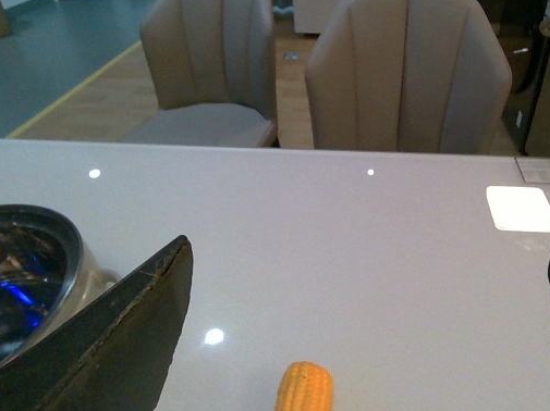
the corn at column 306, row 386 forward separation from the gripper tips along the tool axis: 0.142 metres
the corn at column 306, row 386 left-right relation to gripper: left
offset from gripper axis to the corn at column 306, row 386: 0.032 metres left, then 0.281 metres down
